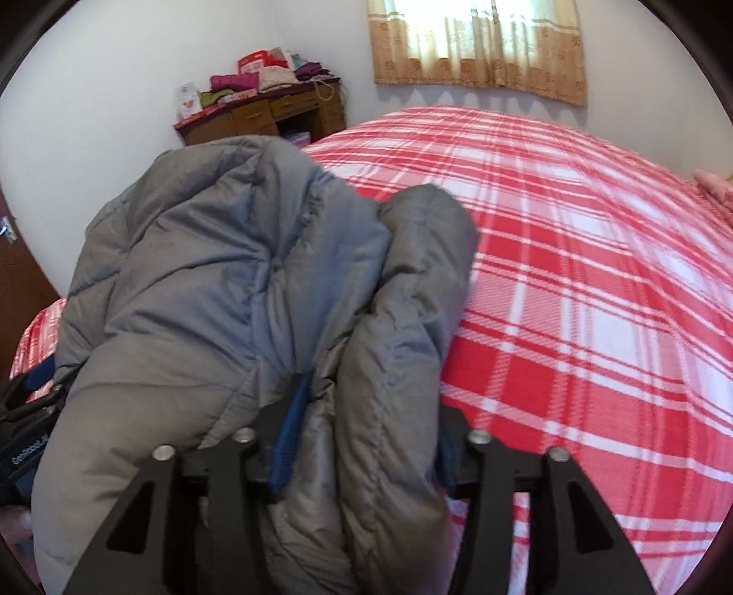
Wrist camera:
(1) Which lies at the greater depth: pixel x=495, y=219 or pixel x=285, y=378?
Solution: pixel x=495, y=219
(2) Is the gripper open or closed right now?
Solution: The gripper looks open, with its black jaws spread apart.
(3) how far away is pixel x=322, y=181 from the camera in this shot
[inches] Just the number.
Solution: 5.1
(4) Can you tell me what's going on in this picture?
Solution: A puffy grey padded garment is held up in front of a bed with a red and white checked cover, with black gripper parts in the foreground and a cluttered wooden desk and curtained window behind.
(5) Quick one: depth of the jacket @ x=403, y=320 (inches)? Just the number.
Solution: 4.0
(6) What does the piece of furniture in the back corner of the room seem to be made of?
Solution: It seems to be made of brown wood.
